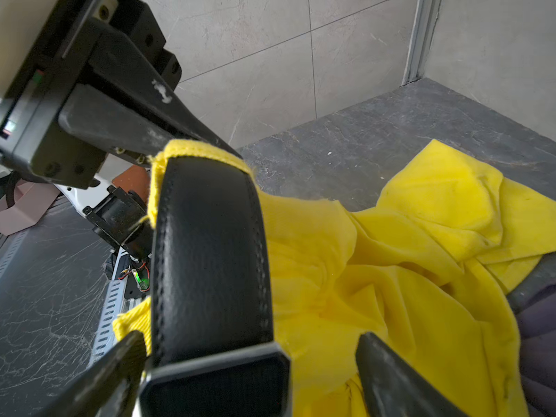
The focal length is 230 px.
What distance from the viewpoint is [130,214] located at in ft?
1.324

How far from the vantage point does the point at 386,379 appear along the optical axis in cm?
7.7

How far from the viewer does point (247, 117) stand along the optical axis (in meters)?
0.676

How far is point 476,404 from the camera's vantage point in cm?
21.9

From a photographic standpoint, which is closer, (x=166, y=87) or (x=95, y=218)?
(x=166, y=87)

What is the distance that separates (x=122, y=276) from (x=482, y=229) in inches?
23.23

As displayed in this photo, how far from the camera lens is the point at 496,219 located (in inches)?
13.22

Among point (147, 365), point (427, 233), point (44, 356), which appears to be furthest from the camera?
point (44, 356)

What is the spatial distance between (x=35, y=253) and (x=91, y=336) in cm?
35.6

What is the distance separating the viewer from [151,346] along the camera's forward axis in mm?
57

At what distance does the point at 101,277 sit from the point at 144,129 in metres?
0.494

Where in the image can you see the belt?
(210, 253)

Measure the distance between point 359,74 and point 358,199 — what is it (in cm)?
41.5

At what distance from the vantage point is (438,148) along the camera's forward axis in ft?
1.300

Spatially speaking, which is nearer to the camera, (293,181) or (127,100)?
(127,100)

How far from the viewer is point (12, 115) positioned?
92 mm

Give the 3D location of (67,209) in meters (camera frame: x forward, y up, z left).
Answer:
(0.635, -0.003, 0.631)

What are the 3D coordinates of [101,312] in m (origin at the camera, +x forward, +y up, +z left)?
(0.399, -0.180, 0.326)

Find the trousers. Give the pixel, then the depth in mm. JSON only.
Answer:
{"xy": [384, 289], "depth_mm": 270}
